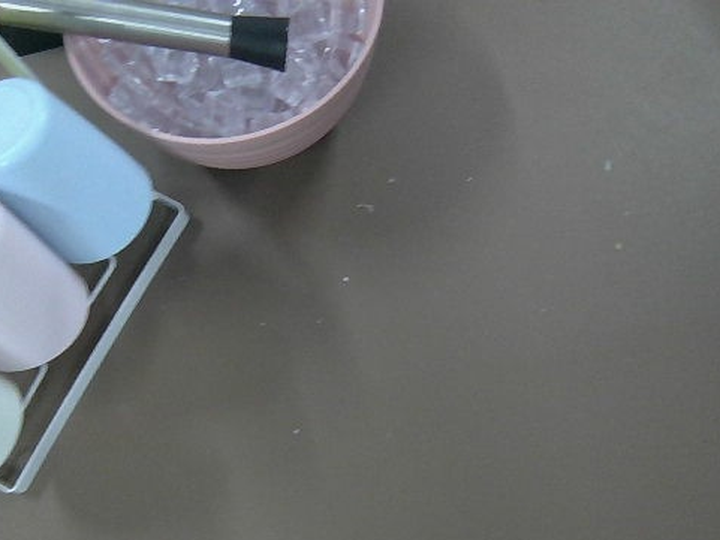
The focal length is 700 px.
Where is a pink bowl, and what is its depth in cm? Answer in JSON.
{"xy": [229, 75], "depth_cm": 49.0}
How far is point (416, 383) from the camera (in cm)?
45.3
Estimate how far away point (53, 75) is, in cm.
53.6
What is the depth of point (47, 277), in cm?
36.7
